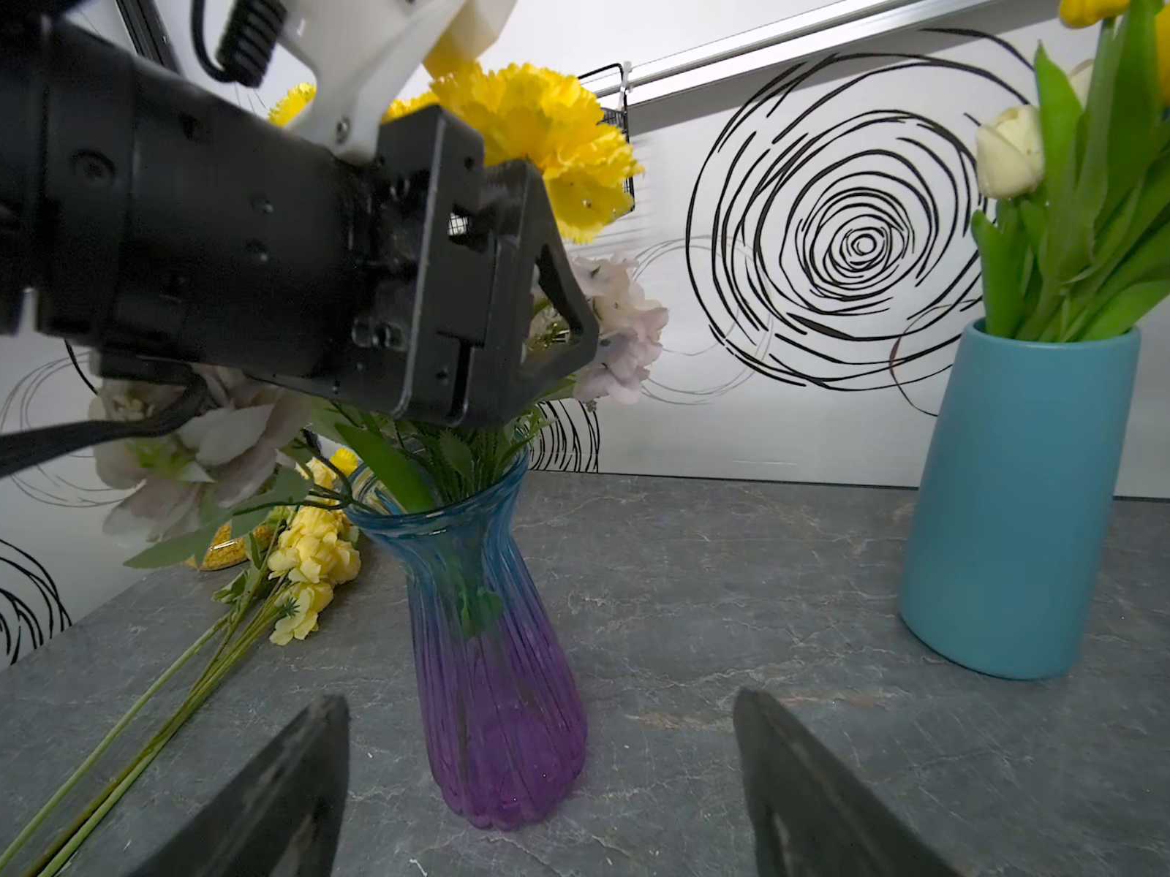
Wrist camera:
[request] For a loop over y counting up from 0 in top-left-origin pixel coordinates, which is reached first, the bouquet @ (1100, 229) or the plain teal vase?
[reply] the bouquet
[request] Would a gripper nudging the plain teal vase straight to the image's closest side edge push it right or left?
[reply] right
